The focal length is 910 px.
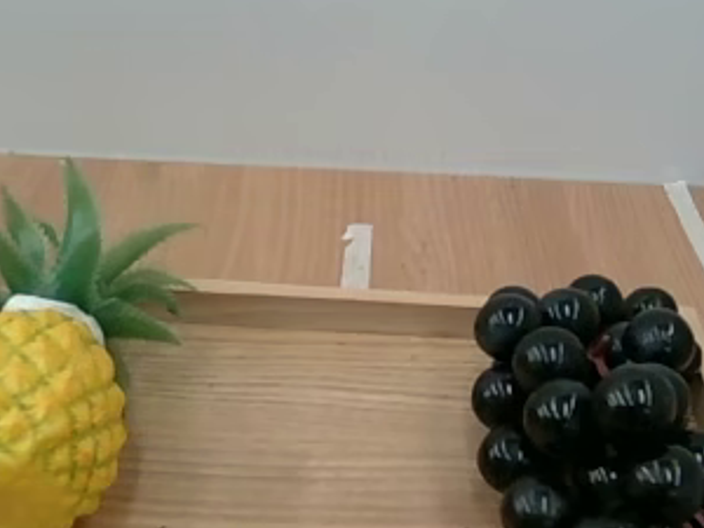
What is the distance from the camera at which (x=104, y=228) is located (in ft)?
1.397

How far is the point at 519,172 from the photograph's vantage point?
0.478 metres

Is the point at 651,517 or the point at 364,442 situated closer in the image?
the point at 651,517

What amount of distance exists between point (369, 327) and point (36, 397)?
14.3 cm

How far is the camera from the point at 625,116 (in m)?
0.459

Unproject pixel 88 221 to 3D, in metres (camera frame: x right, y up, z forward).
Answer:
(-0.085, 0.013, 0.297)

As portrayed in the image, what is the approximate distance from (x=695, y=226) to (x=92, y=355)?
30.6cm

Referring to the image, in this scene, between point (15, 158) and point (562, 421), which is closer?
point (562, 421)

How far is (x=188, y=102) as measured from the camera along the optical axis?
18.50 inches

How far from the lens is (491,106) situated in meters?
0.461

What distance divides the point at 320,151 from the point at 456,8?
3.92 inches

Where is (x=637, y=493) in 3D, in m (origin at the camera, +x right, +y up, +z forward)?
(0.070, -0.056, 0.217)

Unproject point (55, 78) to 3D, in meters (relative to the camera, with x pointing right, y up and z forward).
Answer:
(-0.148, 0.092, 0.468)

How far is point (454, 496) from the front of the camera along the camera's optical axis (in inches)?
10.84

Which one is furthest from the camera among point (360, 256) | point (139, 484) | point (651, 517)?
point (360, 256)

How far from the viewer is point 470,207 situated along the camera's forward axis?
45.1 cm

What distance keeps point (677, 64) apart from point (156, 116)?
0.853 feet

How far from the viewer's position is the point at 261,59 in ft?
1.498

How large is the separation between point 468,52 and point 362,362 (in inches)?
7.43

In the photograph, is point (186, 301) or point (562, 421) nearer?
point (562, 421)

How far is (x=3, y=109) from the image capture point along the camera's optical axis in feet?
1.570

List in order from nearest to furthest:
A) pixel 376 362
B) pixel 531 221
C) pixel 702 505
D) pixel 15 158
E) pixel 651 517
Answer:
pixel 651 517 < pixel 702 505 < pixel 376 362 < pixel 531 221 < pixel 15 158

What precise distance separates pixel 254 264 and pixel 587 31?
19.4 cm
